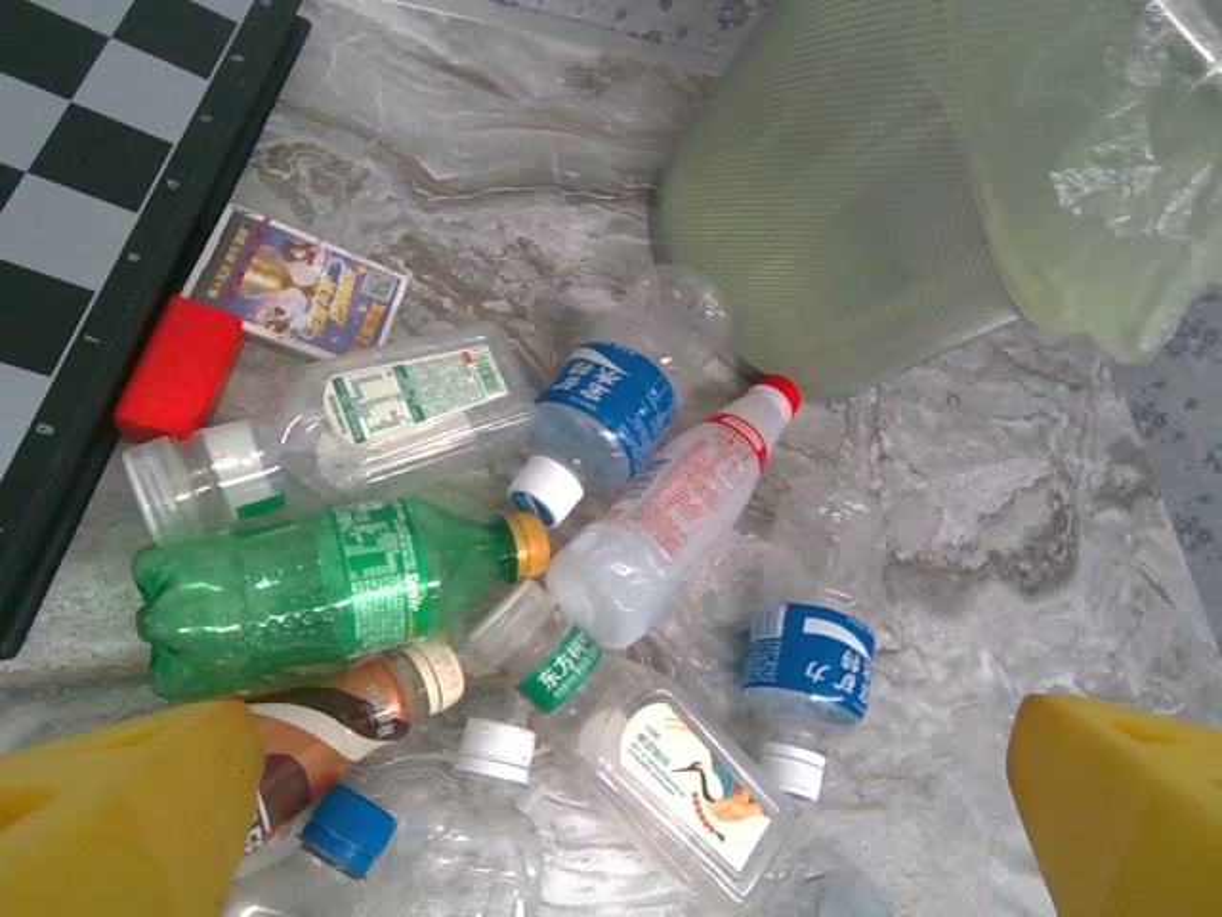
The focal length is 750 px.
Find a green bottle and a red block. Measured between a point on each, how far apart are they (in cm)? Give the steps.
Green bottle: pixel (340, 583), depth ≈ 28.2 cm
Red block: pixel (184, 367), depth ≈ 30.9 cm
Gap across the image ≈ 11.4 cm
Depth gap = 30.9 - 28.2 = 2.7 cm
Total distance = √(gap across the image² + depth gap²) = √(11.4² + 2.7²) = 11.7 cm
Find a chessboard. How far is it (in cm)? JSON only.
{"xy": [134, 100], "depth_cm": 32.3}
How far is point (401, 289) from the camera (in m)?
0.377
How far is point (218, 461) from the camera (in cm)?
29.4
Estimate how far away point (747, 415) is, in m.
0.422
